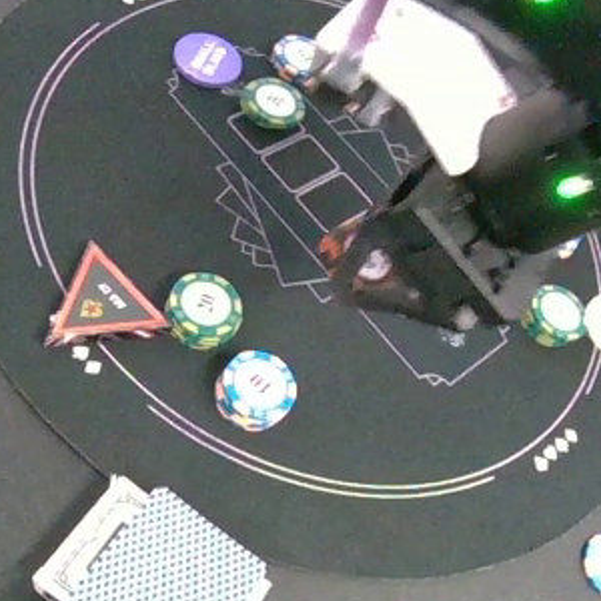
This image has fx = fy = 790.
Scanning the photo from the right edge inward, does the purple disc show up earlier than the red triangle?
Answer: Yes
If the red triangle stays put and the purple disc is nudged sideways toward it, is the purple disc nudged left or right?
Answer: Left
